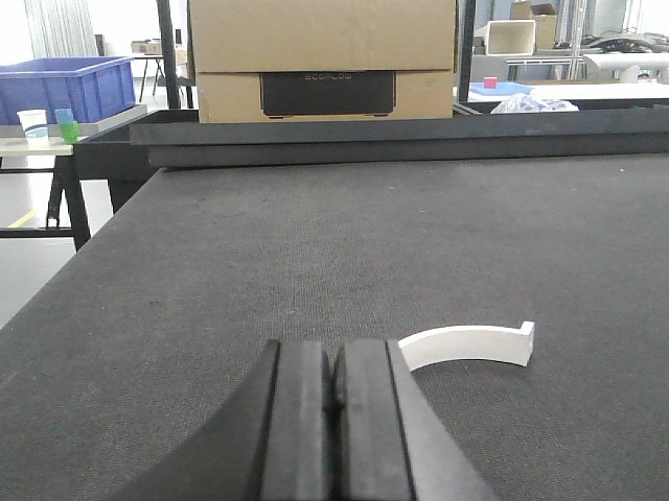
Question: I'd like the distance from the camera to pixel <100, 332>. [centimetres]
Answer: 42.4

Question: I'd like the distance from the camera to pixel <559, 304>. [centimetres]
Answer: 44.9

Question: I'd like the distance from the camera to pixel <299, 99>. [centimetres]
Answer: 90.5

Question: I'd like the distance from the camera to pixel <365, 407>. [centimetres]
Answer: 8.4

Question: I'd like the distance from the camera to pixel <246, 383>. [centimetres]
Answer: 9.2

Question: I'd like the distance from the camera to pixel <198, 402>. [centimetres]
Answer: 34.1

